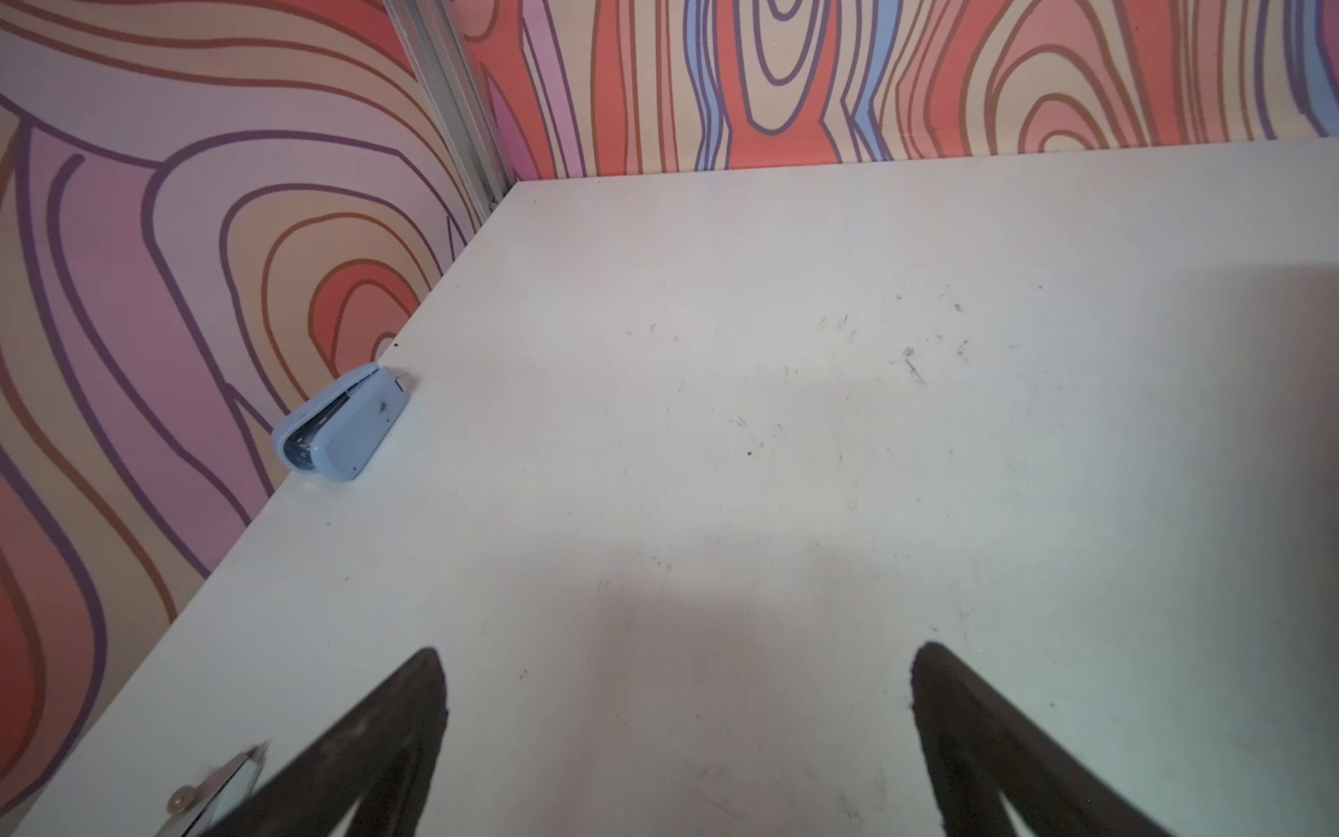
Question: Is the small blue gadget small enough across to fit a 2 inches opening? True or false?
Answer: true

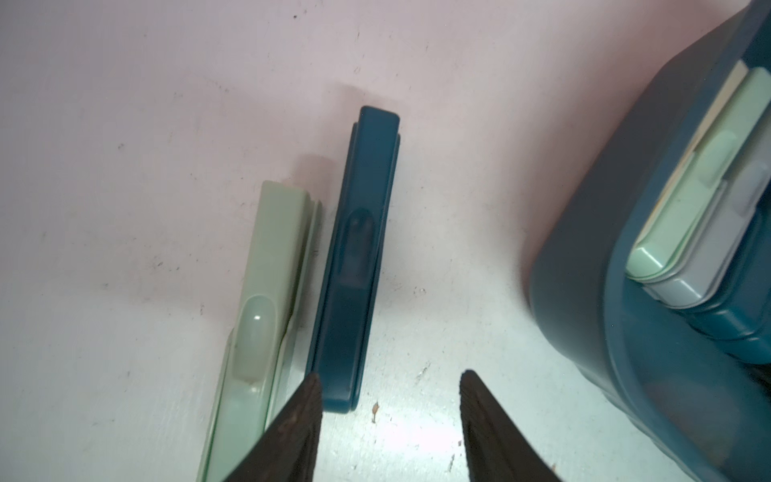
Question: Is the dark teal pliers seen at [358, 250] small enough across to fit a 0.4 inches opening? True or false?
Answer: false

